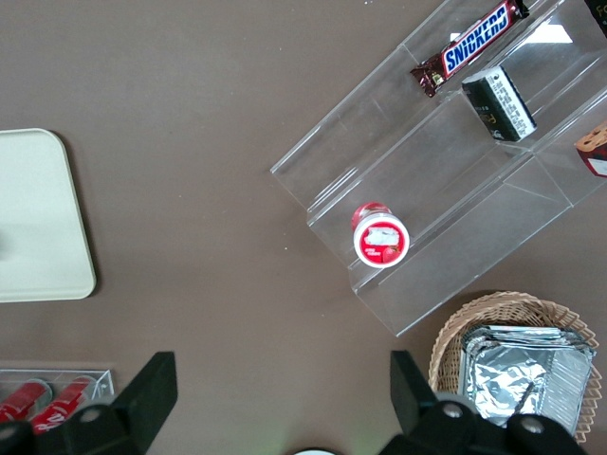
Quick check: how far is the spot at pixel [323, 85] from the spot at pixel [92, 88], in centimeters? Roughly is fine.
I get 32 cm.
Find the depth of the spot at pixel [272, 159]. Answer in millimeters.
520 mm or so.
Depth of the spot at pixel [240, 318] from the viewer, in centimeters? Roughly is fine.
Estimated at 59 cm.
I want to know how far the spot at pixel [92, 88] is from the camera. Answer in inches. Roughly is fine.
Estimated at 20 in.
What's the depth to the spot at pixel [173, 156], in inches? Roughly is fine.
Approximately 21 in.
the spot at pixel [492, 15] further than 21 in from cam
Nope.
